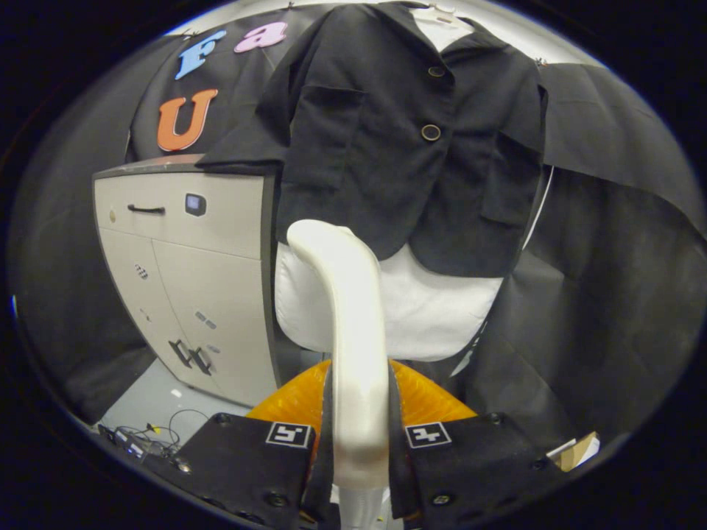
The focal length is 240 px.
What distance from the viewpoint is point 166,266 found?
1.159 feet

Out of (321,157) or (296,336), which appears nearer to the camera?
(321,157)

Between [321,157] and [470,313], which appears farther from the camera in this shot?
[470,313]

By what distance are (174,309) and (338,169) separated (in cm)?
48.5

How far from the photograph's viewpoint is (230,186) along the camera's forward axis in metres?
0.279

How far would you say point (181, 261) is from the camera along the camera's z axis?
0.349 meters

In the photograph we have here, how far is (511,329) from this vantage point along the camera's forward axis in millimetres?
764

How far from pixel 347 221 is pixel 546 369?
0.863 meters

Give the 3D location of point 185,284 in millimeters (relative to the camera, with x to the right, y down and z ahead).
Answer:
(-331, 42, 378)

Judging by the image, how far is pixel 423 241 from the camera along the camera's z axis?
289mm

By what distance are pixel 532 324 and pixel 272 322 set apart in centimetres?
86.6

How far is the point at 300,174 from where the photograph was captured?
0.257 metres

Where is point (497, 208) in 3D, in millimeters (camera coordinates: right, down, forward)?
(190, -87, 266)

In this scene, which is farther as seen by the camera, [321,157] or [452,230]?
[452,230]

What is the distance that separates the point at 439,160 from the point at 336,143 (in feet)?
0.397

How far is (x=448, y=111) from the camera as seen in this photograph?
8.47 inches

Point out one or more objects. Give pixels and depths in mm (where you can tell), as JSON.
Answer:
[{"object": "black jacket", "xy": [395, 147], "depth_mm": 241}, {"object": "beige cabinet", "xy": [196, 273], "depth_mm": 365}, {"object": "garment steamer", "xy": [347, 316]}]

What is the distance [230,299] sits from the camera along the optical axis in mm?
399
